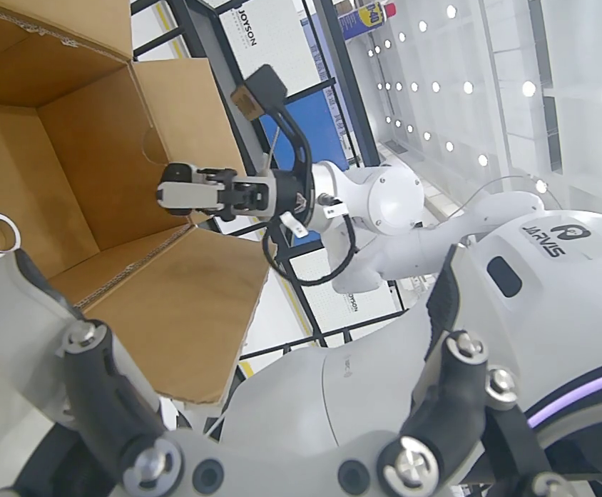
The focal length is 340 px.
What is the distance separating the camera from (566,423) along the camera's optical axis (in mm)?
301

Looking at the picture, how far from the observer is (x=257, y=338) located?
2.56m

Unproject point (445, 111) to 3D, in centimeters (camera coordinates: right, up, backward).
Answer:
(256.7, 243.6, -600.6)

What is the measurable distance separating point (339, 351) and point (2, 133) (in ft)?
1.72

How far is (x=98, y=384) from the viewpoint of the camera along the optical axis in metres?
0.07

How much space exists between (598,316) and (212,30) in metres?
1.19

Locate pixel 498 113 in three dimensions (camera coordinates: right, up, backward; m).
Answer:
(3.009, 2.049, -5.125)

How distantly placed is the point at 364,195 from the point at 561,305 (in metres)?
0.21

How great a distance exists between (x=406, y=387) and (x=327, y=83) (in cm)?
301.4

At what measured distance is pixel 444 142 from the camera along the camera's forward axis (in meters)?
6.28

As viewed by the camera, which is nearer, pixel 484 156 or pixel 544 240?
pixel 544 240

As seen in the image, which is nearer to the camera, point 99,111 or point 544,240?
point 544,240

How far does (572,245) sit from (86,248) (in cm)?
59.0

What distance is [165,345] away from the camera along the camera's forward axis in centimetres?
22.8

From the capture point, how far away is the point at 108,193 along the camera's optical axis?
46.7 cm

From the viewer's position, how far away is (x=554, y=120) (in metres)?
4.57

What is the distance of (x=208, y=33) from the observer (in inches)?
38.41

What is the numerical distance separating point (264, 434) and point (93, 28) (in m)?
0.54

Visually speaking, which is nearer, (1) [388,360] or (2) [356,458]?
(2) [356,458]

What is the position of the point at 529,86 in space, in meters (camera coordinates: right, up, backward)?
(3.117, 2.195, -4.546)

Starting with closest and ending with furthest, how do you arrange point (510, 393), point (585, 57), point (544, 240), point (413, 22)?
point (510, 393), point (544, 240), point (585, 57), point (413, 22)

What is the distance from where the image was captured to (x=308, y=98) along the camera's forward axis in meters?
3.03

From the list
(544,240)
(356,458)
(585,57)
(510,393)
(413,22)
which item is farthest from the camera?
(413,22)
